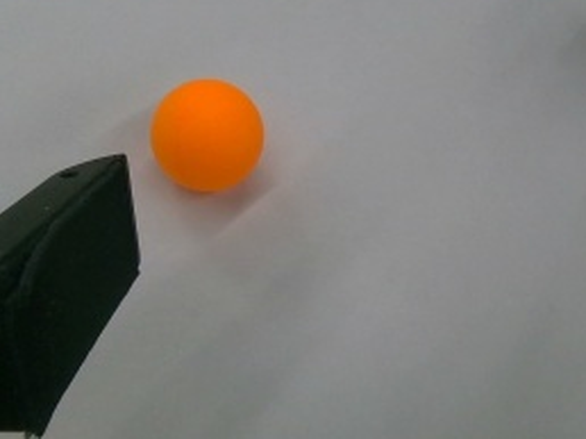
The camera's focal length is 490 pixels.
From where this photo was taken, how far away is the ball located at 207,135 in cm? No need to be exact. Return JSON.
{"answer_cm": 16}

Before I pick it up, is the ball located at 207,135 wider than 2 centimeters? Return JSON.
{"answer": true}

